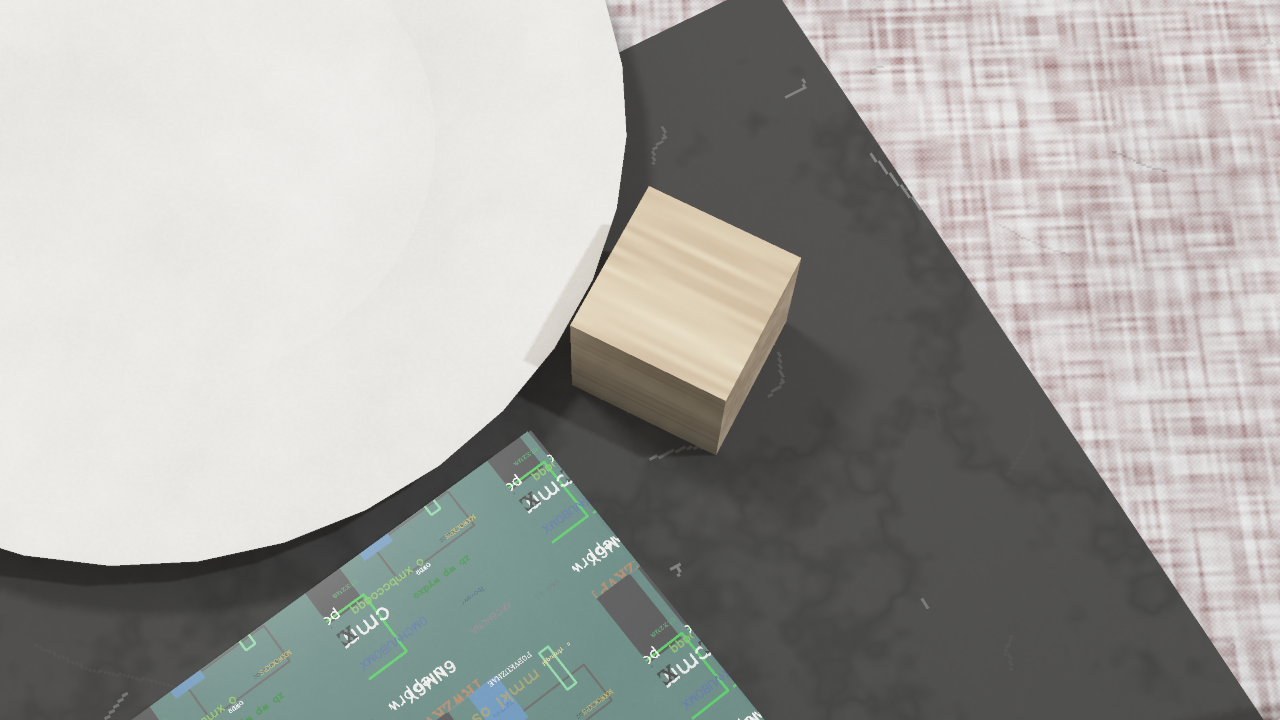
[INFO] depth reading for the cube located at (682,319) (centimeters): 49.3
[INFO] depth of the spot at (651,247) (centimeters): 49.9
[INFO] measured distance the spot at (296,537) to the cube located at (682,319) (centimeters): 10.9
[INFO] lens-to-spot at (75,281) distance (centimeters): 53.4
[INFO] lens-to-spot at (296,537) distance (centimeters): 49.7
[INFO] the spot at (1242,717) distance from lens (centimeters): 50.3
